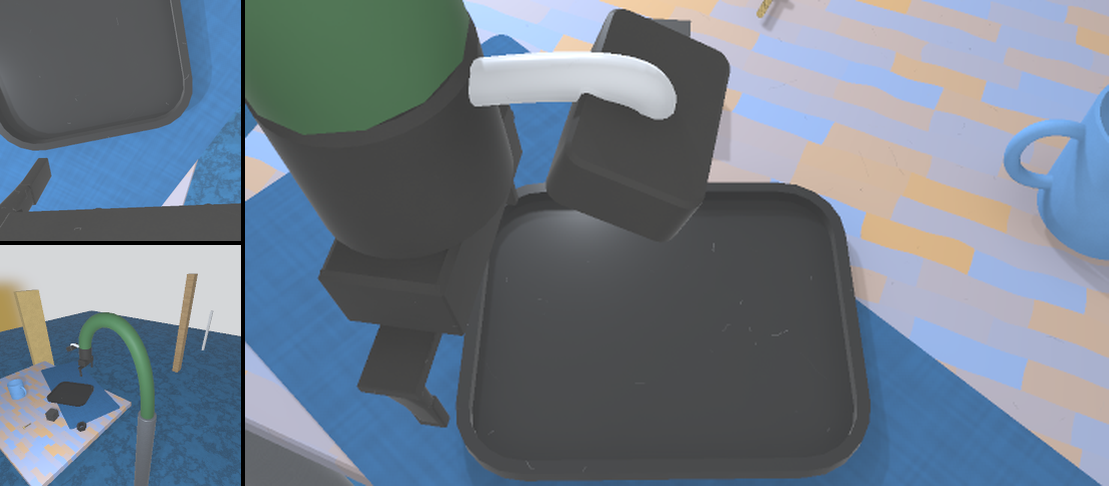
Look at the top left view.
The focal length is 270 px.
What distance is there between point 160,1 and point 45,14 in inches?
3.85

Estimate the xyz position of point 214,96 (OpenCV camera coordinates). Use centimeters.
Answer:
(9.1, -2.4, 25.4)

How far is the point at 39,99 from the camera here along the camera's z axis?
0.27 meters

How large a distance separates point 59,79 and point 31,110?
4.3 centimetres

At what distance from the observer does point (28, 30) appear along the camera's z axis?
24.8cm

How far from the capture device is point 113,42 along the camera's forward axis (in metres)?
0.24

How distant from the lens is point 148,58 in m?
0.24

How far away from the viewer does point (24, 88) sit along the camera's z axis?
0.27 metres

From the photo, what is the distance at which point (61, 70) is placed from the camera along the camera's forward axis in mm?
258

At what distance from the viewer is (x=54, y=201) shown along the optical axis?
315 mm

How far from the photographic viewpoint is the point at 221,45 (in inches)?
9.34

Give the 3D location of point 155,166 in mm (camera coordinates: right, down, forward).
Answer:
(38, 49, 288)

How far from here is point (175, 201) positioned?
0.993 ft

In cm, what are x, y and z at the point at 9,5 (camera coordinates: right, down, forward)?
(-9.3, -9.6, 24.2)

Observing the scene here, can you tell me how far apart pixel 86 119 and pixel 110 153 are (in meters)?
0.04
